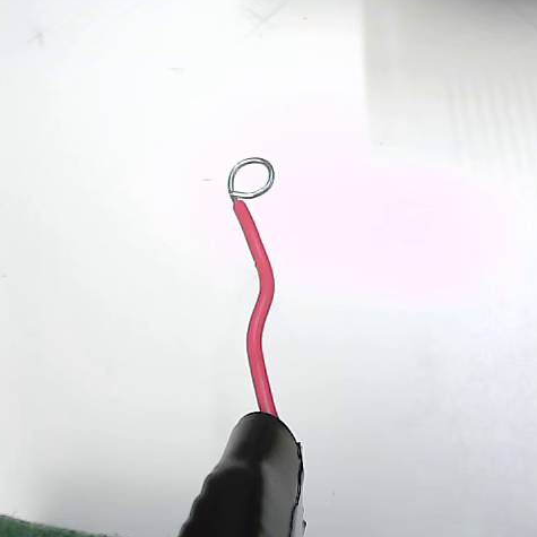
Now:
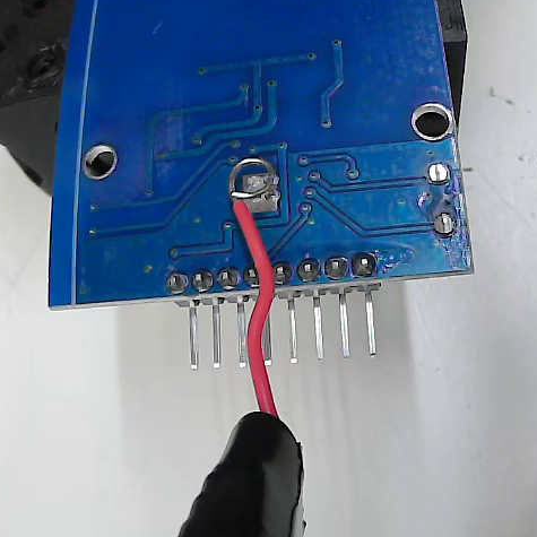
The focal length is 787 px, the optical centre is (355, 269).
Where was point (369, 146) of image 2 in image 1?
out of view
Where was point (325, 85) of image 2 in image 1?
out of view
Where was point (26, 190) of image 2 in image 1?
out of view
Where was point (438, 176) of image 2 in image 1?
out of view
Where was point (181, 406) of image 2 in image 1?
[425, 102]
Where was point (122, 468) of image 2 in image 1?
[369, 141]
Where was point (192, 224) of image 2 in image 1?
out of view
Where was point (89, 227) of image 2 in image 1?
out of view
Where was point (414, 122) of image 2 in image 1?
out of view
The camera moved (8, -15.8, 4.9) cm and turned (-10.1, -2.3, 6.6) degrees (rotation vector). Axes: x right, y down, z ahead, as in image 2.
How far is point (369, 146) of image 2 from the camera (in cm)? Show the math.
Match in image 1: out of view, so can't triangulate
Depth by eye ~ 15.4 cm
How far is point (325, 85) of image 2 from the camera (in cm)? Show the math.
Match in image 1: out of view, so can't triangulate
Depth by eye ~ 15.9 cm
